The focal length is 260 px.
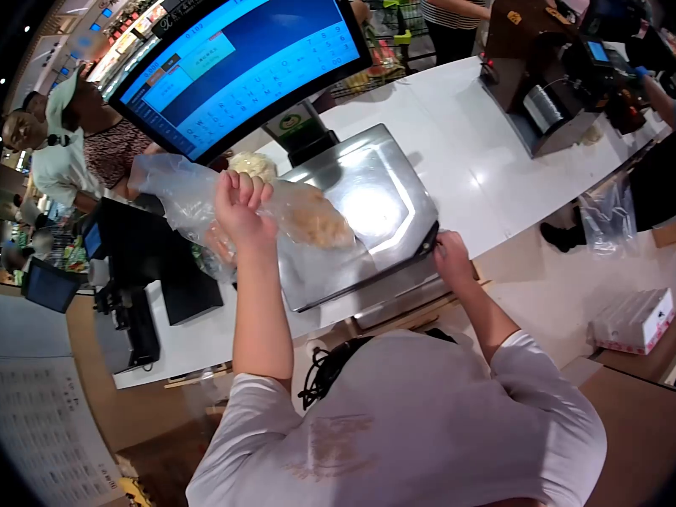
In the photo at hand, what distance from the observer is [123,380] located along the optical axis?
873 millimetres

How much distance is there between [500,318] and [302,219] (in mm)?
406

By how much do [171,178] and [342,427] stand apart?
360mm

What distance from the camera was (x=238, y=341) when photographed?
1.163ft

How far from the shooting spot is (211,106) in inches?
13.19

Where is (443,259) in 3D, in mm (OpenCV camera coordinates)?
(210, 13, 490)

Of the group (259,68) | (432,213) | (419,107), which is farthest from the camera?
(419,107)

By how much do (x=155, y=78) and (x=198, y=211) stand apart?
0.226 metres

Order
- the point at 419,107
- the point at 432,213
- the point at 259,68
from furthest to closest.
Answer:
the point at 419,107 → the point at 432,213 → the point at 259,68

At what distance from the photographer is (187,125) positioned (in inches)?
13.58

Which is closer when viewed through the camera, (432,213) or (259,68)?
(259,68)

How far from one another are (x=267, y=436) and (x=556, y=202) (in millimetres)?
827

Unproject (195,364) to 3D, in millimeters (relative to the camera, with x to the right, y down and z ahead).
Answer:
(-540, 418, 811)

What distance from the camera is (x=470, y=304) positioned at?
17.56 inches

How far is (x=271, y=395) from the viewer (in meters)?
0.307

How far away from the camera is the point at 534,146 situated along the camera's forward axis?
0.536 metres

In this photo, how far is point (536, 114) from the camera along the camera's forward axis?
47.0 cm

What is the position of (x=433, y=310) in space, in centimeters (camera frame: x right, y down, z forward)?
(26.6, 16.1, 68.2)

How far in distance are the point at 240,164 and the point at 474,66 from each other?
84.5 centimetres

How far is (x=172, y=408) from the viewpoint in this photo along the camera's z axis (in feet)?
2.938

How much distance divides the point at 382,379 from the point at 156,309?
929 millimetres

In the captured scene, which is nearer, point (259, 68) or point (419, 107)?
point (259, 68)
